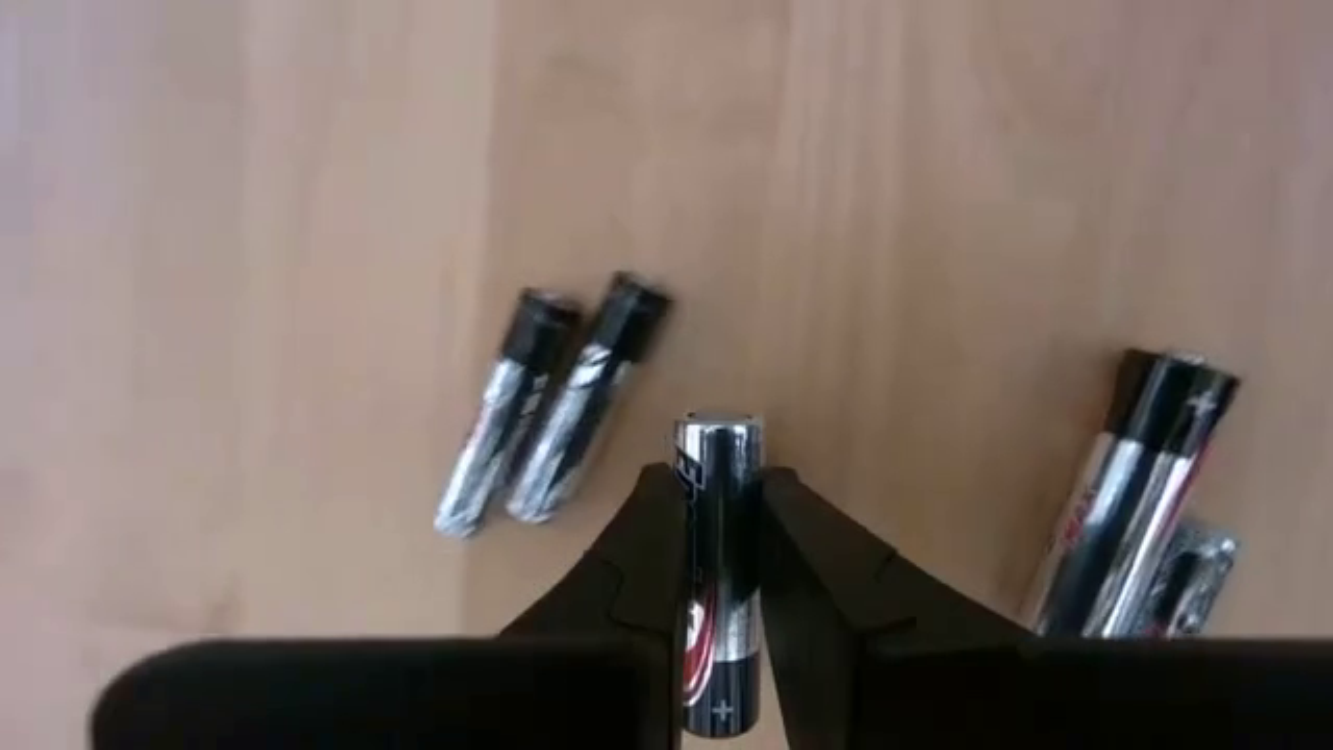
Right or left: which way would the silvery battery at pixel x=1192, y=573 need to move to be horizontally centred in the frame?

left

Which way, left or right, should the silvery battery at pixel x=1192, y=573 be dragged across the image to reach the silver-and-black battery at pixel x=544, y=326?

left

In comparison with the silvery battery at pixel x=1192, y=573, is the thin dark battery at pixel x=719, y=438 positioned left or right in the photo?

left

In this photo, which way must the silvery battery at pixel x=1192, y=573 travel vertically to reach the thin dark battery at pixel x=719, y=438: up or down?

up

